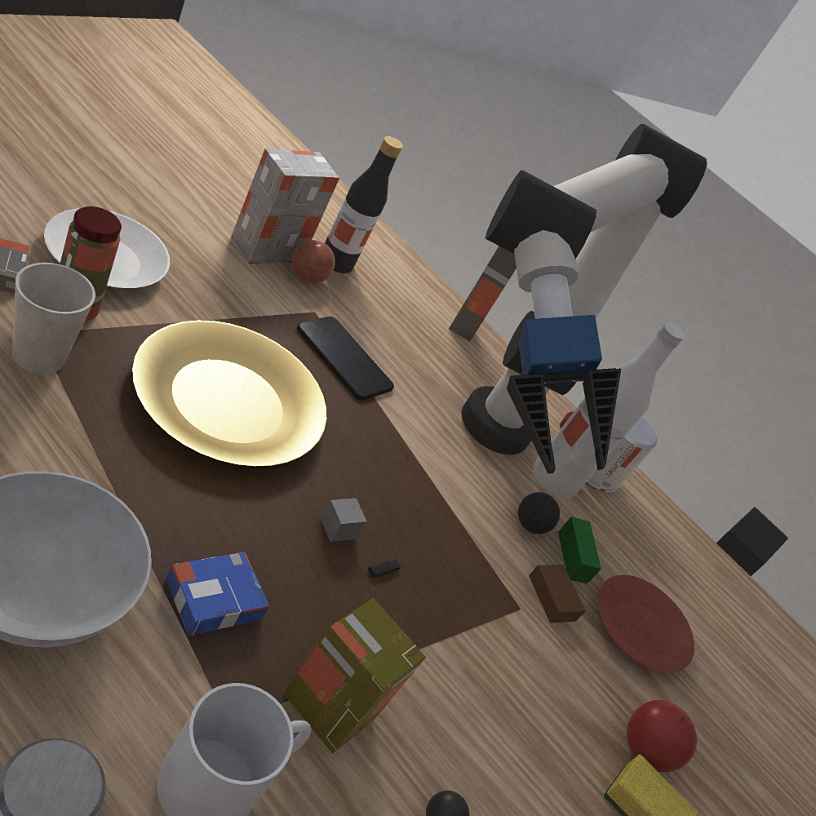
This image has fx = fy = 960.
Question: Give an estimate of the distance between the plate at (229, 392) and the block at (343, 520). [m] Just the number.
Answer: 0.24

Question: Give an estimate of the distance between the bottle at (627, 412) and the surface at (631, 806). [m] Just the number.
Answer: 0.49

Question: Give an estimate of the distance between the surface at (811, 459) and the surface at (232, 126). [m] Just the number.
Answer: 2.61

